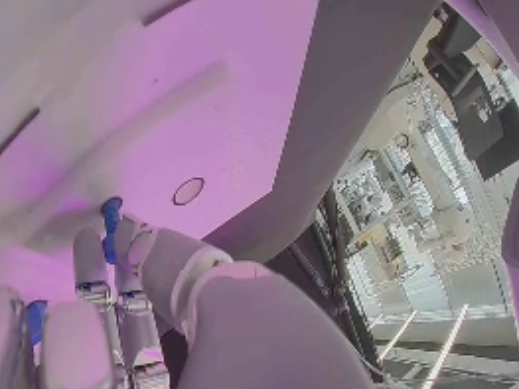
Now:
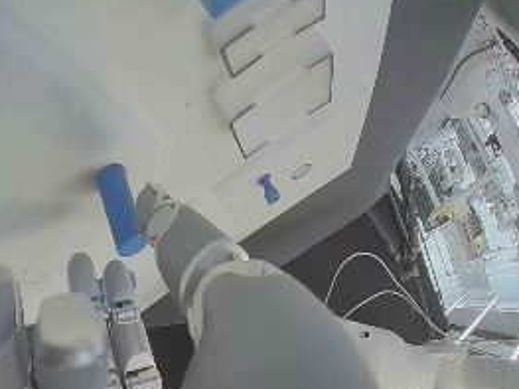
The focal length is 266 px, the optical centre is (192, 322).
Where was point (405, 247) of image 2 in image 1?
[334, 281]
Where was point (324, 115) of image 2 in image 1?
[222, 83]
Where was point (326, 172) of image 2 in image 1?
[237, 198]
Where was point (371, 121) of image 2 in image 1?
[305, 117]
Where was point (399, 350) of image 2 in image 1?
out of view
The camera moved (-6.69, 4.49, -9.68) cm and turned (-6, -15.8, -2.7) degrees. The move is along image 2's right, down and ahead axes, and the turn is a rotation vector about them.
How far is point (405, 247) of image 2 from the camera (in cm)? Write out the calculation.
In image 1: (334, 281)
Lens distortion: too large to triangulate
Depth by eye ~ 61.0 cm
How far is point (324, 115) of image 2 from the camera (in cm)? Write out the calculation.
In image 1: (222, 83)
Lens distortion: too large to triangulate
Depth by eye ~ 17.8 cm
